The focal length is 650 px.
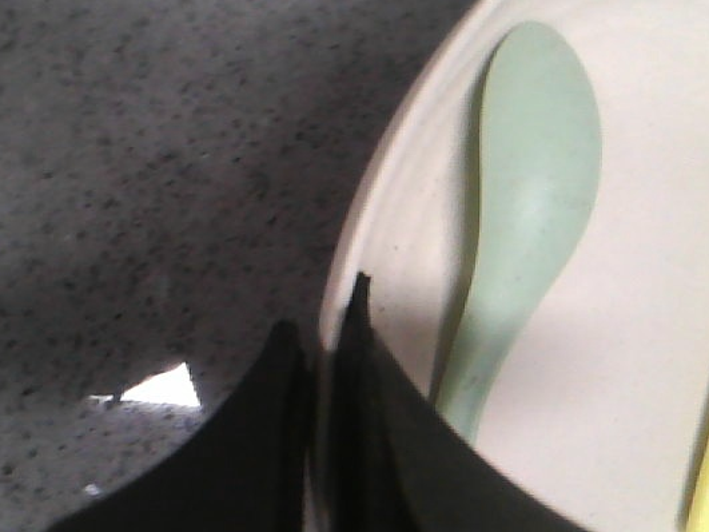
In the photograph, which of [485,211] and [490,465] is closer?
[490,465]

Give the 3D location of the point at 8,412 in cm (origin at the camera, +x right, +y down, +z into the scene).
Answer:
(-9.1, 3.8, 17.3)

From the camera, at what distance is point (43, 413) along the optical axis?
17.7 cm

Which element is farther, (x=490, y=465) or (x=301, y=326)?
(x=301, y=326)

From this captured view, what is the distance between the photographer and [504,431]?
184 millimetres

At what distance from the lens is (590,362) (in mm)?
193

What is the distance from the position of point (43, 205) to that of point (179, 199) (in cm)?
3.6

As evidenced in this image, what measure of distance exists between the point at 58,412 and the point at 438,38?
161 millimetres

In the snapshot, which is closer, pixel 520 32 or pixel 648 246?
pixel 520 32

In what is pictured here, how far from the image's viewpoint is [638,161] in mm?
183

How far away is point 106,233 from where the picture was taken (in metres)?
0.179

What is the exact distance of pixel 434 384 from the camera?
16.8 cm

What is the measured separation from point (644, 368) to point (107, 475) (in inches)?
6.23

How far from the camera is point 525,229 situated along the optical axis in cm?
16.8

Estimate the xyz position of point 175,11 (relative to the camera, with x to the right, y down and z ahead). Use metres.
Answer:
(-0.051, -0.072, 0.182)

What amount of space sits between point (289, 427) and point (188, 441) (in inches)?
0.68

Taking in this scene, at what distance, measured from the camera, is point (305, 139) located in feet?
0.653

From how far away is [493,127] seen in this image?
157 mm

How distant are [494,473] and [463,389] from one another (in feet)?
0.315

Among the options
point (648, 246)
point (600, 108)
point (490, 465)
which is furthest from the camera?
point (648, 246)

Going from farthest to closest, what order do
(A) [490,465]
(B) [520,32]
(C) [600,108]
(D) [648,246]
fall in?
(D) [648,246] > (C) [600,108] > (B) [520,32] > (A) [490,465]

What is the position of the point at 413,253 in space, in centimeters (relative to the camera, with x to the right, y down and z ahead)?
(1.4, -0.3, 15.5)

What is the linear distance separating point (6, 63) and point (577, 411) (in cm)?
18.3
